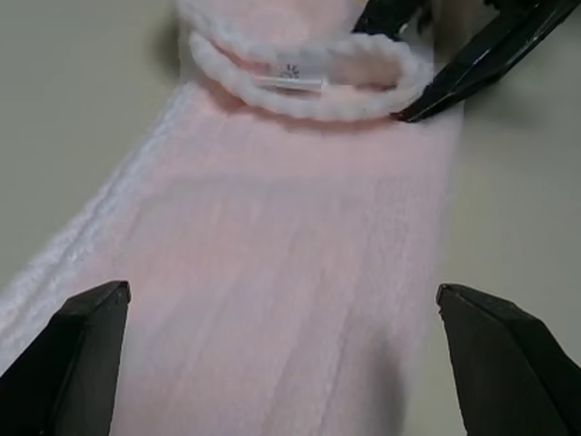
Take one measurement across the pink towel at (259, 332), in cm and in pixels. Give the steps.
True span ≈ 12.4 cm
Edge pixels: (73, 219), (401, 419)
Span in pixels = √((401 − 73)² + (419 − 219)²) = 384 px
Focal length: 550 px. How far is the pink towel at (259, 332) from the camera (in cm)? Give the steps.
Depth = focal length × true span ÷ span in pixels = 550 × 12.4 ÷ 384 = 17.8 cm
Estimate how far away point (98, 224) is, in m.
0.186
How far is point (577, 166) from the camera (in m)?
0.218
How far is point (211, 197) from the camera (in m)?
0.191
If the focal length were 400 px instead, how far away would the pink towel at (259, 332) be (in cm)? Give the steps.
Depth = focal length × true span ÷ span in pixels = 400 × 12.4 ÷ 384 = 12.9 cm
